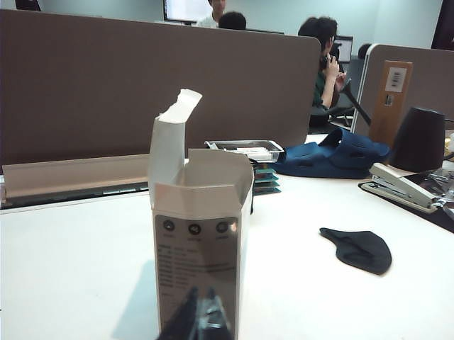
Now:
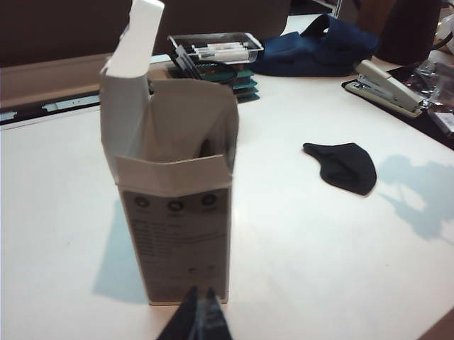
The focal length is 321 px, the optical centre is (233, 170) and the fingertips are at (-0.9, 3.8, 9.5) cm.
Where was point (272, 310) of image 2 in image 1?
out of view
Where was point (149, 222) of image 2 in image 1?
[172, 246]
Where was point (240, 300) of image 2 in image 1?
out of view
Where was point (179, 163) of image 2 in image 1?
[201, 188]
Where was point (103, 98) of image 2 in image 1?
[154, 137]
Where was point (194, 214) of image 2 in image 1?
[209, 240]
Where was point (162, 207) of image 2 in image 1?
[184, 230]
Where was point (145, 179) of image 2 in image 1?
[173, 202]
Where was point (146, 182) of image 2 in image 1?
[174, 205]
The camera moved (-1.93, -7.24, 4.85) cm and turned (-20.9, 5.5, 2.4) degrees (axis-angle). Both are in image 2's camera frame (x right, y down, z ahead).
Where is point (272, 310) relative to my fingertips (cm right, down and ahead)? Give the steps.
Match in image 1: out of view, so can't triangulate
Depth by eye ≈ 32.6 cm
Right of the camera = (x − centre x) × depth ÷ focal length = (272 − 233) × 32.6 ÷ 321 = 4.0 cm
Down from the camera = (y − centre y) × depth ÷ focal length = (310 − 170) × 32.6 ÷ 321 = 14.2 cm
Offset = (right, down, depth) − fingertips = (4.0, 14.2, 32.6) − (-0.9, 3.8, 9.5) = (4.9, 10.4, 23.1) cm
Is that point where the fingertips would close? no
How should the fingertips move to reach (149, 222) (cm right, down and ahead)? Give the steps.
Match in image 1: (172, 246)
Lens distortion: small
Without the rotation = (172, 246) rotated by (20.9, -5.5, -2.4) degrees = (141, 131)
Shift in y = 131 − 222 = -91 px
Pixels from centre = 131 − 170 = -39 px
Depth = (focal length × move down − pixels from centre × move ahead) ÷ shift = (321 × (-7.24) − (-39) × 4.85) ÷ (-91) = (-2324.04 − (-189.15)) ÷ (-91) = -2134.89 ÷ (-91) = 23.5 cm
Right of the camera = (x − centre x) × depth ÷ focal length = (149 − 233) × 23.5 ÷ 321 = -6.1 cm
Down from the camera = (y − centre y) × depth ÷ focal length = (222 − 170) × 23.5 ÷ 321 = 3.8 cm
Offset = (right, down, depth) − fingertips = (-6.1, 3.8, 23.5) − (-0.9, 3.8, 9.5) = (-5.2, 0.0, 14.0) cm
Is that point where the fingertips would close? no
